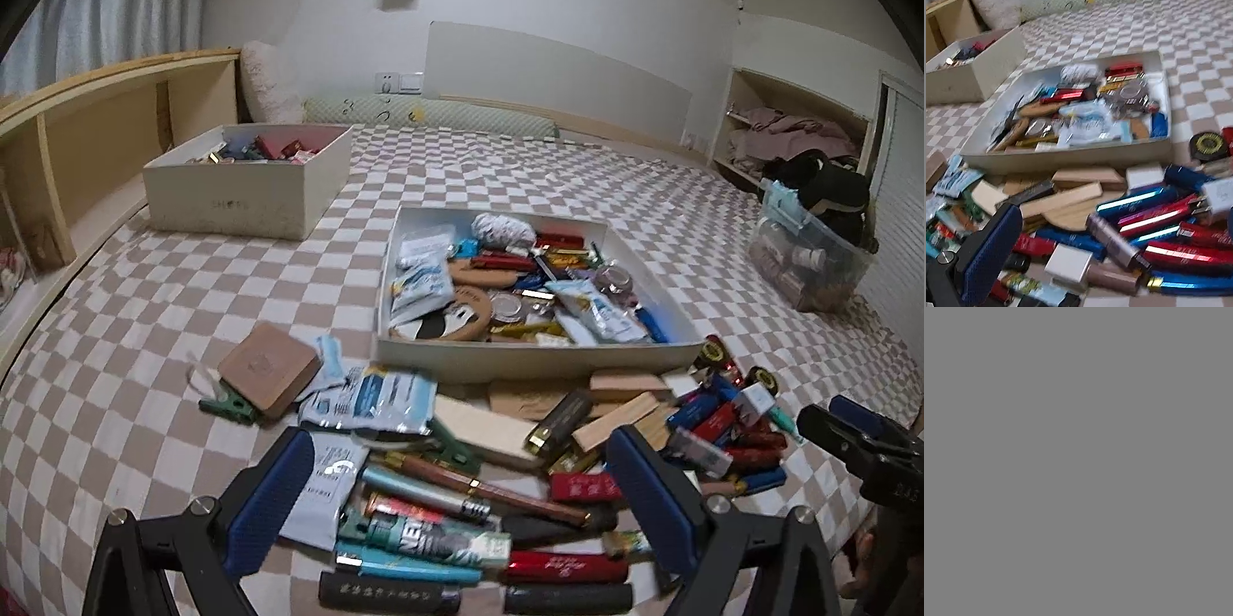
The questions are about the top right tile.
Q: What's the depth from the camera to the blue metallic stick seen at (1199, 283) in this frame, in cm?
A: 16.1 cm
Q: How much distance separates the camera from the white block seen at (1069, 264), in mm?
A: 208 mm
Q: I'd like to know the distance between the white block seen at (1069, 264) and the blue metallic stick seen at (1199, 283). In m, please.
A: 0.115 m
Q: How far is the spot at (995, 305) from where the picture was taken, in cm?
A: 19.8 cm
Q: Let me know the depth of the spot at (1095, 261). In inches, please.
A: 8.3 in
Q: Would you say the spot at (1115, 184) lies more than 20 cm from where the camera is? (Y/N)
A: Y
